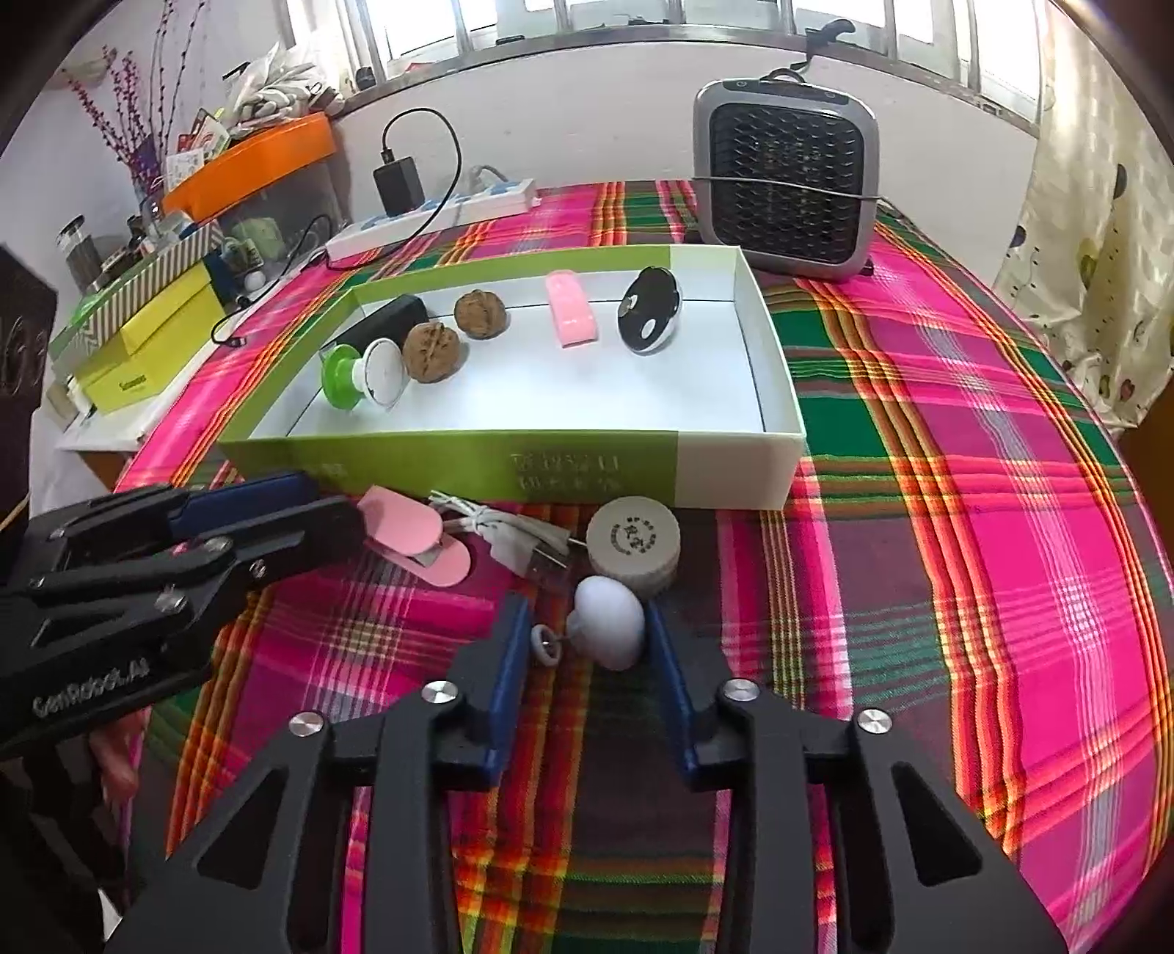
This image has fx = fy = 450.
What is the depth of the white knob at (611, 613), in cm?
11.2
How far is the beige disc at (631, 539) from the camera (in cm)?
13.0
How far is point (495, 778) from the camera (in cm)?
6.6
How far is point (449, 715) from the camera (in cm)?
7.2
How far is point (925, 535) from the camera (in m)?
0.13
